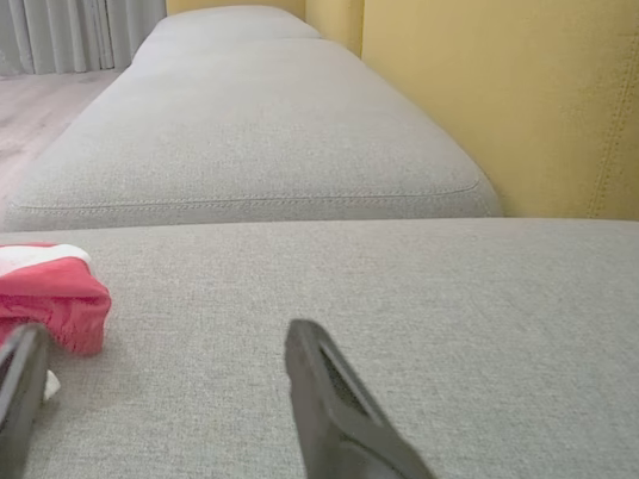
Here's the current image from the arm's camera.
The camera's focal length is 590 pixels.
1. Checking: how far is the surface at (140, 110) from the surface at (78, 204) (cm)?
28.0 cm
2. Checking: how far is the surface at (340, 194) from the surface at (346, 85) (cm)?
39.0 cm
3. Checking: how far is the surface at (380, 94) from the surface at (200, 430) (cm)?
76.2 cm
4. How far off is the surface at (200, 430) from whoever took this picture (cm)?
23.0 cm
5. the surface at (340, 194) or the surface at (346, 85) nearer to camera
the surface at (340, 194)
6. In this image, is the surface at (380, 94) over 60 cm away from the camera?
yes
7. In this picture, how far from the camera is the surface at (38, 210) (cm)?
59.0 cm
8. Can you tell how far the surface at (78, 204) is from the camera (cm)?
59.5 cm
